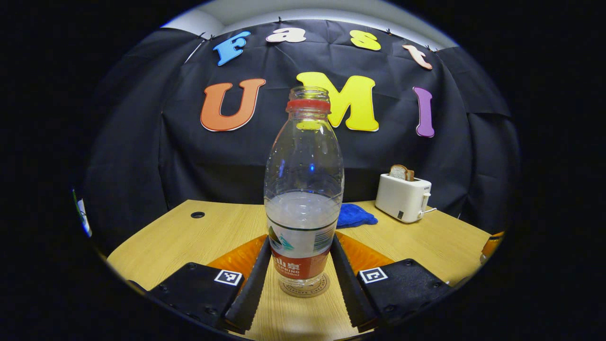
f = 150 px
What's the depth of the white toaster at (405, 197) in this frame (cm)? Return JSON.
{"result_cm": 37.8}
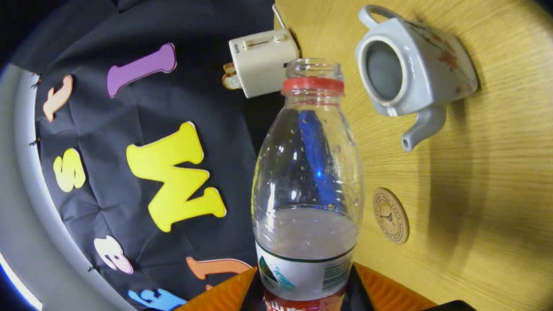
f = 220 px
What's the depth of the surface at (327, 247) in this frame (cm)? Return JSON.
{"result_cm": 8.6}
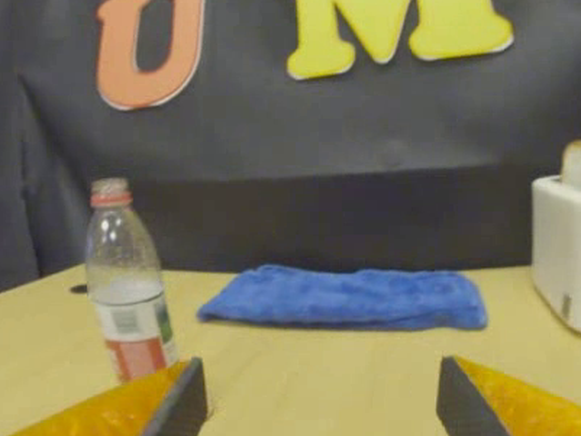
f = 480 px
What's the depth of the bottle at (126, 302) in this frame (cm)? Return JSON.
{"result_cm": 33.2}
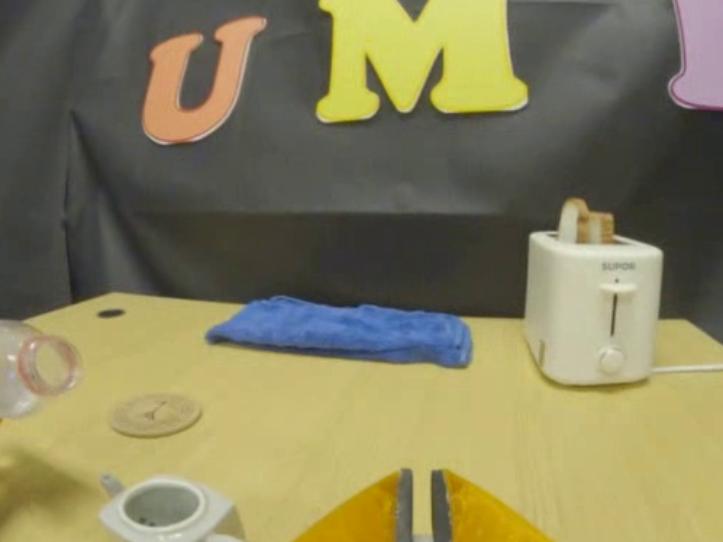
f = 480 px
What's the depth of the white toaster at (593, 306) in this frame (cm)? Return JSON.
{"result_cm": 41.4}
